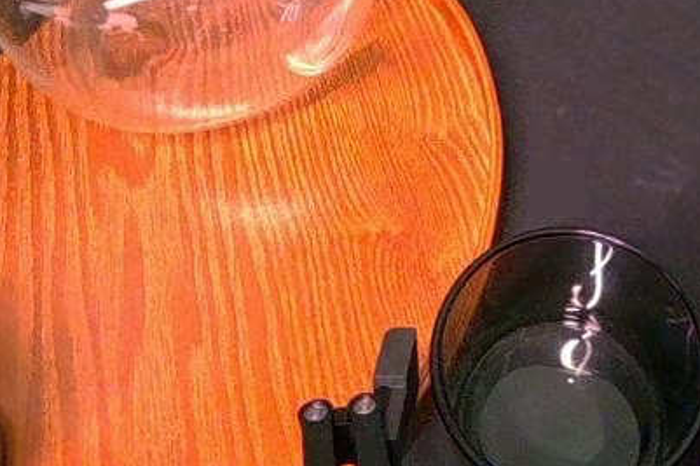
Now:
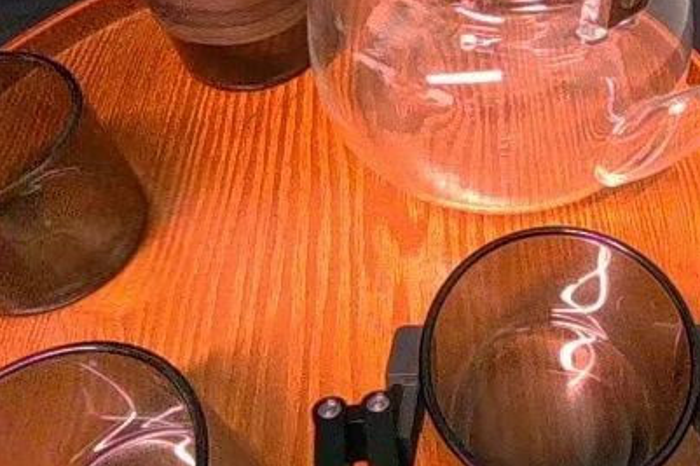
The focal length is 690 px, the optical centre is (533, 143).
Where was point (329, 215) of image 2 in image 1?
[51, 170]
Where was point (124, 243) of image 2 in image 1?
out of view
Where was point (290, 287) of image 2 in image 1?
[16, 243]
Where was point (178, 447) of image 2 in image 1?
out of view
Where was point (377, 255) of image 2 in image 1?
[105, 194]
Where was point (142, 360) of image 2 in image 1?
out of view
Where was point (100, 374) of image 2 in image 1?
out of view
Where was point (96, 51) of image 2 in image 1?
out of view
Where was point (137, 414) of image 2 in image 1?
out of view
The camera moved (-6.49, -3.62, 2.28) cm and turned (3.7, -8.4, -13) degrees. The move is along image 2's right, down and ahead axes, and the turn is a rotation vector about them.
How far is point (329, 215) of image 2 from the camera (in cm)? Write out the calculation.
Same point in image 1: (51, 170)
Lens distortion: small
Without the rotation = (51, 170) rotated by (-3.7, 8.4, 13) degrees = (189, 121)
Disparity in x = 189 - 329 = -140 px
Pixels from centre = 189 - 533 = -344 px
Depth = (focal length * move right - pixels from centre * move ahead) / disparity = (690 * (-6.49) - (-344) * 2.28) / (-140) = (-4478.1 - (-784.32)) / (-140) = -3693.78 / (-140) = 26.4 cm
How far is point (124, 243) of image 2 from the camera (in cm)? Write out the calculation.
Same point in image 1: out of view, so can't triangulate
Depth ≈ 23.5 cm
